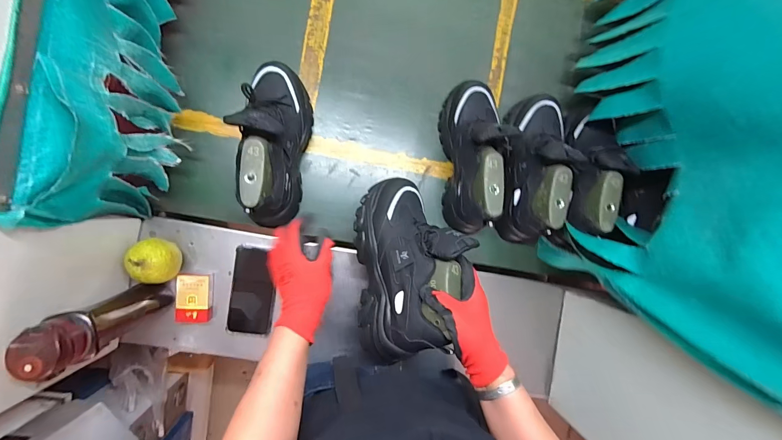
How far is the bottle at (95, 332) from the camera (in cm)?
50.9
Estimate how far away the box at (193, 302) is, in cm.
63.6
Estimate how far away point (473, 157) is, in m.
0.602
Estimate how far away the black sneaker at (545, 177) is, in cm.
68.0
